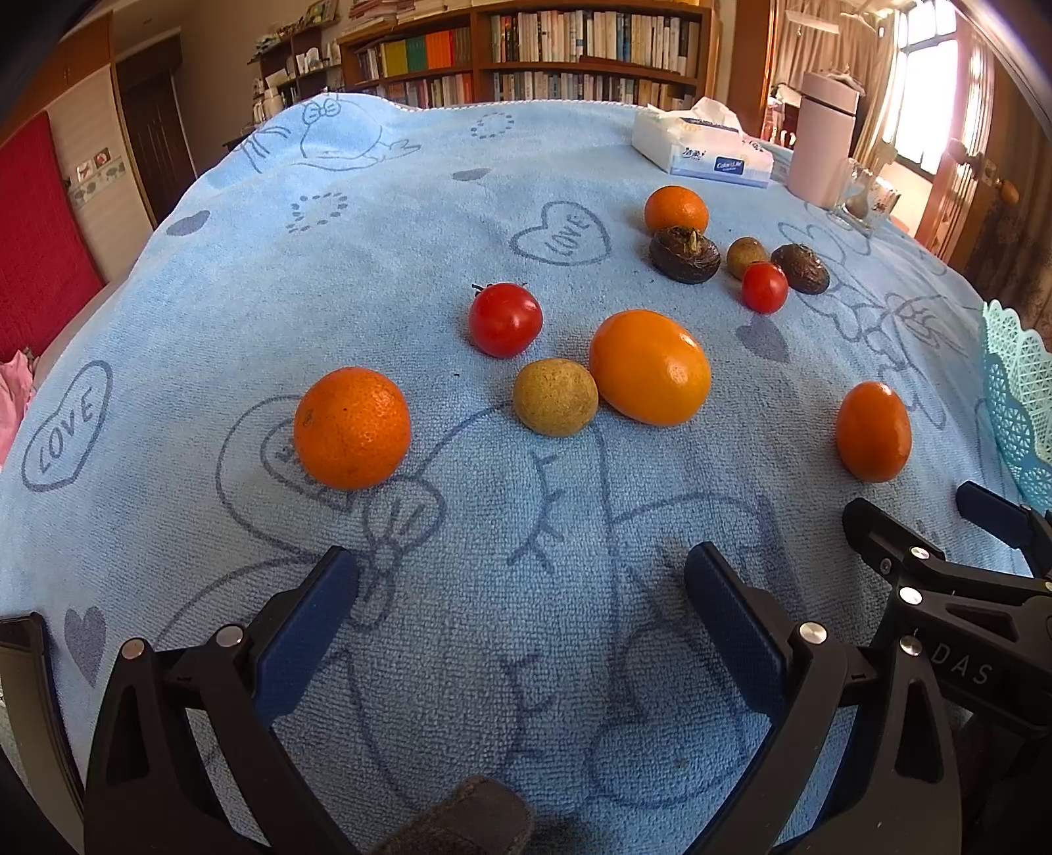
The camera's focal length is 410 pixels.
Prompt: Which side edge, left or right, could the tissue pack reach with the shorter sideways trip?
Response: right

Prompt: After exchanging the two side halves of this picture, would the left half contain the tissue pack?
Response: yes

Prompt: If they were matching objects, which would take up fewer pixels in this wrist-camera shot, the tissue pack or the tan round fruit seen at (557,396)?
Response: the tissue pack

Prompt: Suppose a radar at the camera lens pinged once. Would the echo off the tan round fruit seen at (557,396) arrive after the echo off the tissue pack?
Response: no

